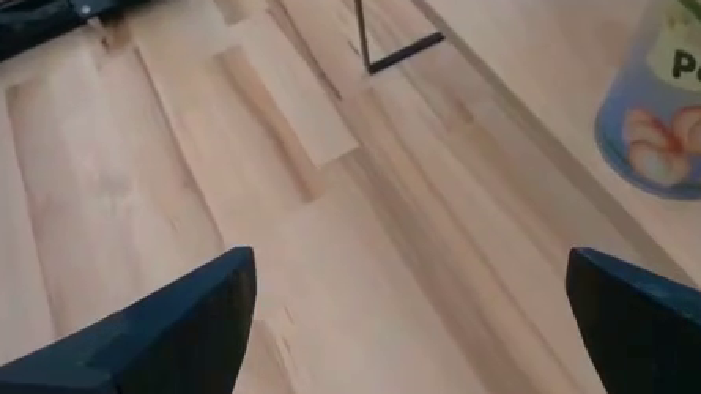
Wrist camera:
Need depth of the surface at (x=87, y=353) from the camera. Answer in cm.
6.4 centimeters

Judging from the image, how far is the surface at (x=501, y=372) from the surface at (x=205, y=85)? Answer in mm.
359 millimeters

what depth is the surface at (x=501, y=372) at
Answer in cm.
33.1 centimeters

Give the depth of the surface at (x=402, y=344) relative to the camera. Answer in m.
0.349 meters

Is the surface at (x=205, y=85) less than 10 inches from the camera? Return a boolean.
false

